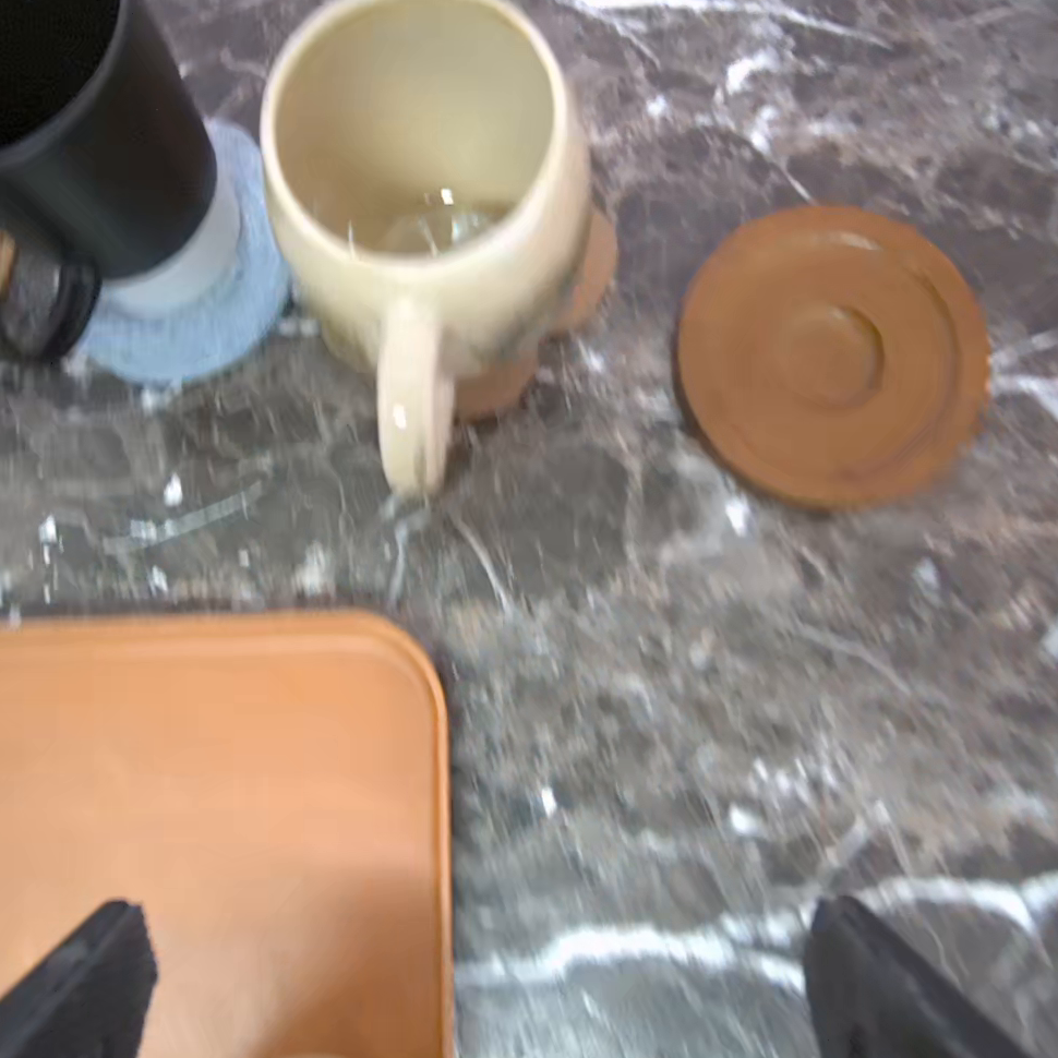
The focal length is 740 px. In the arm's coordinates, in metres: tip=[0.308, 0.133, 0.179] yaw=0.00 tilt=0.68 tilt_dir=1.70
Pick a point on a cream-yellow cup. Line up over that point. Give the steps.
Cream-yellow cup: pixel (429, 171)
Spot straight below the gripper: (513, 774)
Gap right in the image ≈ -0.025 m
Gap up in the image ≈ 0.199 m
Image right, in the arm's axes = (cos(yaw), sin(yaw)) = (cos(0.00), sin(0.00)) = (1.000, 0.000)
Image up, in the arm's axes = (-sin(yaw), cos(yaw)) = (0.000, 1.000)
Move = gap right * image right + gap up * image up = -0.025 * (1.000, 0.000) + 0.199 * (0.000, 1.000) = (-0.025, 0.199) m
Target = tip + move = (0.308, 0.133) + (-0.025, 0.199) = (0.283, 0.332) m
Length of the move = sqrt((-0.025)^2 + 0.199^2) = 0.201 m
Lined up before the move (within 0.02 m)? 0.201 >= 0.02, so no
